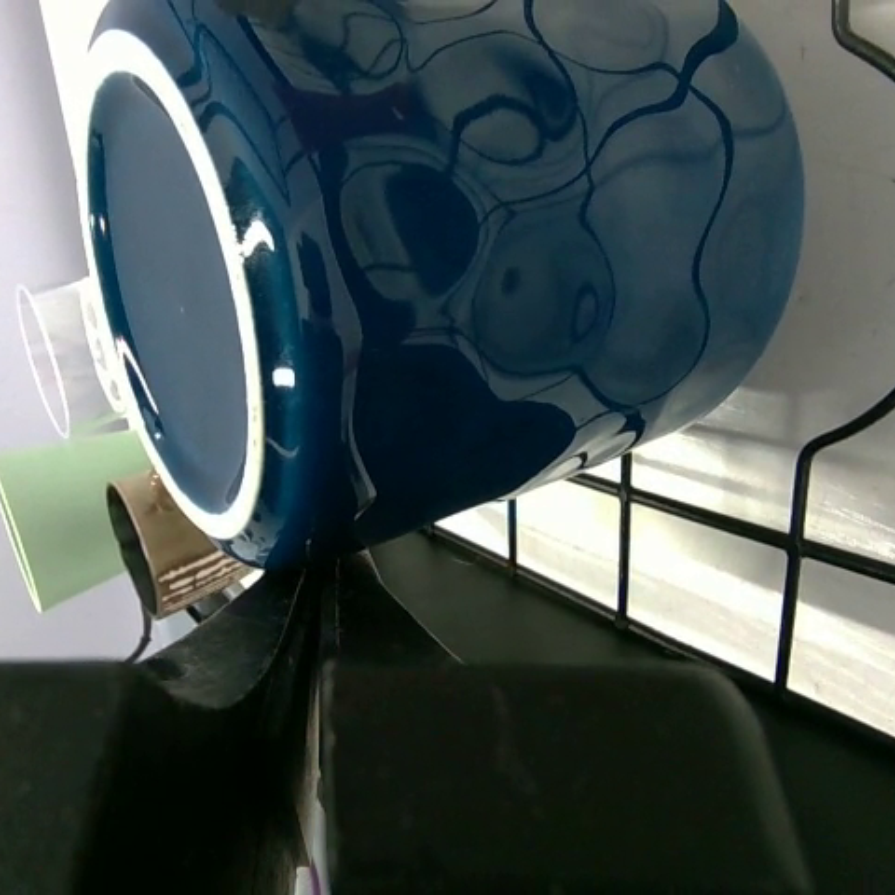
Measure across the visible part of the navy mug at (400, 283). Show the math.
Real size ≈ 11.1 cm
Edges: (101, 283), (791, 283)
Apparent size = 791 - 101 = 690 px
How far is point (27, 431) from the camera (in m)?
0.65
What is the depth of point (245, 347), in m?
0.08
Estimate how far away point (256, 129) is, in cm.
7.2
